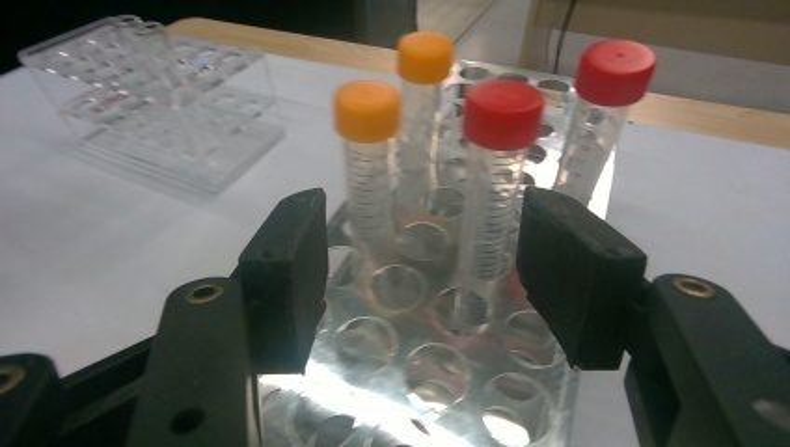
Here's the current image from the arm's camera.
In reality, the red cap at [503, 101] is 18 mm wide.
